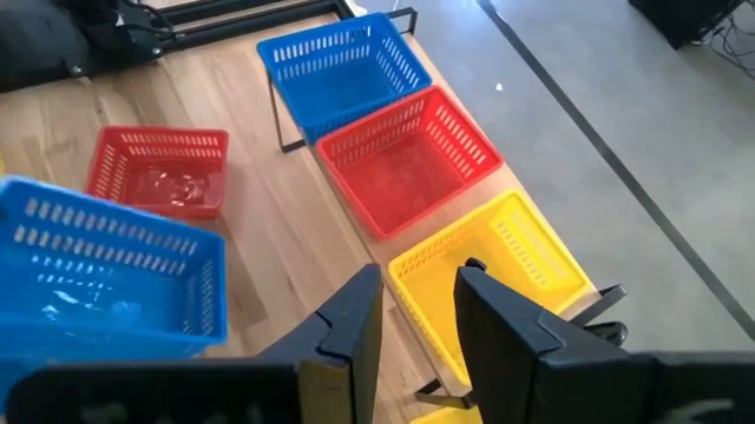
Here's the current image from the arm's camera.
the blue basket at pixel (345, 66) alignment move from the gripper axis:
left: 0.06 meters, up: 0.06 meters
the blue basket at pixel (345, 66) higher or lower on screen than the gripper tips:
higher
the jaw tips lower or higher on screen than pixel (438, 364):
higher
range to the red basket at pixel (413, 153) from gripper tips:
0.33 meters
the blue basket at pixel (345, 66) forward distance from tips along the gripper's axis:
0.40 meters
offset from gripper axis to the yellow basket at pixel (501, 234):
right: 0.11 meters, down: 0.11 meters
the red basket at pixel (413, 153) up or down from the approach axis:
down
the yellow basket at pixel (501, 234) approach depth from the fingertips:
0.27 meters
